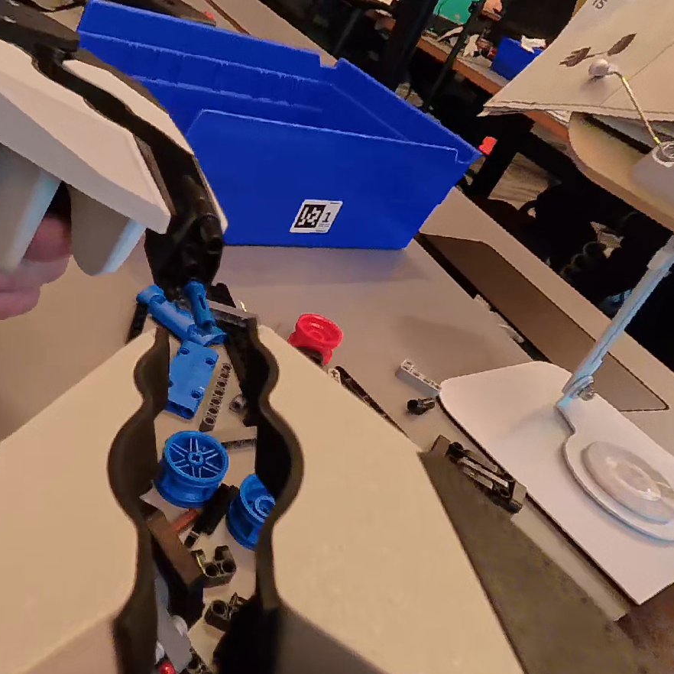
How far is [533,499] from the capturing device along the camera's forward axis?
1.266 feet

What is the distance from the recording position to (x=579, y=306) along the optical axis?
0.690 meters

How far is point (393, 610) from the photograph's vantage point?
2.79 inches

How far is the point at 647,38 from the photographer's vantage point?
1.399 feet

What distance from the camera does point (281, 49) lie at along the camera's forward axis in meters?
0.628

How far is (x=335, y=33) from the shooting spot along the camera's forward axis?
2.705 m
